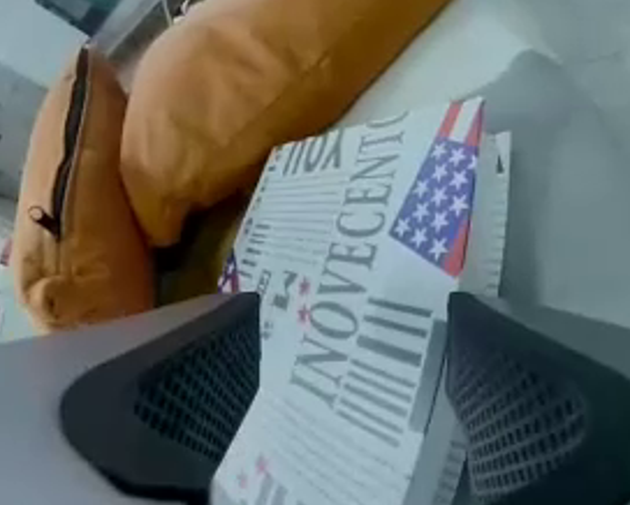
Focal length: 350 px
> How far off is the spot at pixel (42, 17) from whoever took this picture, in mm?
roughly 1770 millimetres
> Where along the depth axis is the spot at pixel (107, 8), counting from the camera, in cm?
roughly 203 centimetres
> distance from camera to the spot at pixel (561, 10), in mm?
roughly 330 millimetres
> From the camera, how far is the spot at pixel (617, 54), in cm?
roughly 28 centimetres
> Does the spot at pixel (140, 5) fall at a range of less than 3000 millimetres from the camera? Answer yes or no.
yes
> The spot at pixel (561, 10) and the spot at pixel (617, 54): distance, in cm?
roughly 11 centimetres
